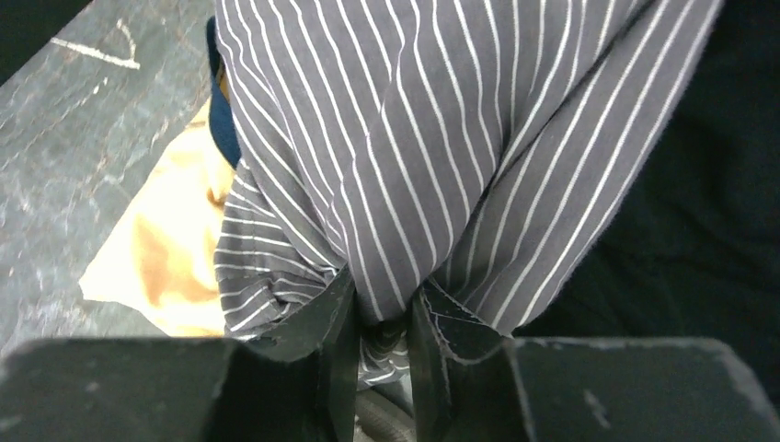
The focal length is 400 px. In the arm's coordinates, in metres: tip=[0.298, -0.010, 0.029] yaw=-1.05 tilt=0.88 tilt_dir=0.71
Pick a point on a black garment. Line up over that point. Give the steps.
Black garment: at (675, 276)
Going straight down, the gripper lands at: (394, 260)
Error right in the image ≈ 0.106 m
Error up in the image ≈ -0.003 m
Image right, in the arm's axes = (cos(yaw), sin(yaw)) = (cos(-1.05), sin(-1.05)) = (0.498, -0.867)
Image up, in the arm's axes = (-sin(yaw), cos(yaw)) = (0.867, 0.498)
Move = error right × image right + error up × image up = 0.106 × (0.498, -0.867) + (-0.003) × (0.867, 0.498) = (0.050, -0.093) m
Target = tip + move = (0.298, -0.010) + (0.050, -0.093) = (0.348, -0.103) m
Distance to move = √(0.050² + (-0.093)²) = 0.106 m
Lined up before the move (within 0.02 m)? 0.106 ≥ 0.02, so no
